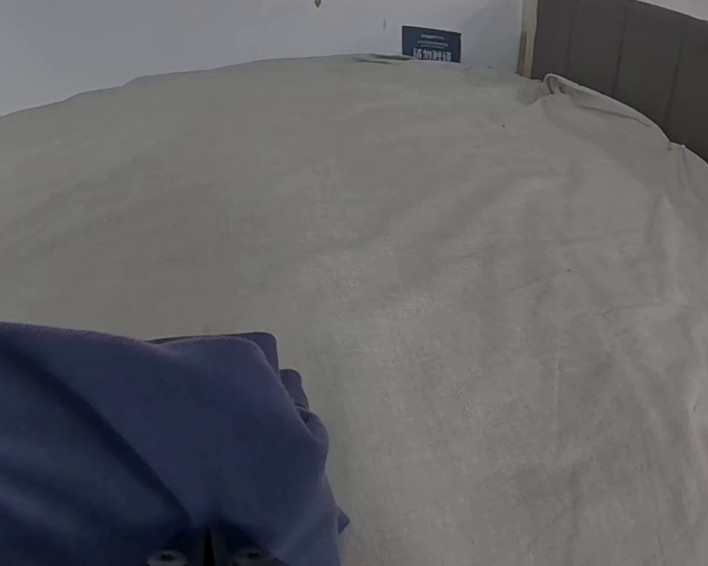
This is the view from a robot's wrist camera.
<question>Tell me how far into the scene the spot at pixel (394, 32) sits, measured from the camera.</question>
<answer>100.3 cm.</answer>
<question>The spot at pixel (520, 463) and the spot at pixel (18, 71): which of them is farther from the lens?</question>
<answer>The spot at pixel (18, 71).</answer>
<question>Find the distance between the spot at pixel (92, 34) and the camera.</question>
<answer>75.6 cm.</answer>
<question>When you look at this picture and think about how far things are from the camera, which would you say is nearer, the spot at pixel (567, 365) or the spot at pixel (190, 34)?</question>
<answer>The spot at pixel (567, 365).</answer>
